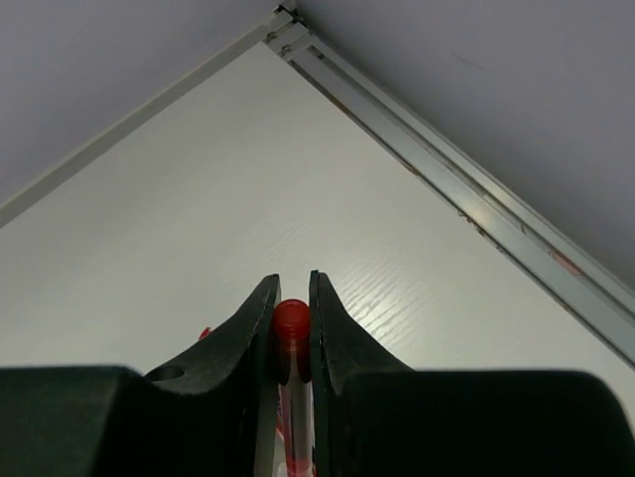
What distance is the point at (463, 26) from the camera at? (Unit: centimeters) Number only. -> 33.6
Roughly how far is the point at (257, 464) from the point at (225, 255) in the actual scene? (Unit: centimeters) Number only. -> 35.2
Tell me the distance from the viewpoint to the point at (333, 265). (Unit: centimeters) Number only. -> 38.7
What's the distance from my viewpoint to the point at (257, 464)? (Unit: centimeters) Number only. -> 6.3
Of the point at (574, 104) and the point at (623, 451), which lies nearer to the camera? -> point at (623, 451)
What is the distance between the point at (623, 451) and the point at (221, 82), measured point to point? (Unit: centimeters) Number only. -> 51.0
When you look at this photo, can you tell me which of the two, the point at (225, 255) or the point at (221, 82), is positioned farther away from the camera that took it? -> point at (221, 82)
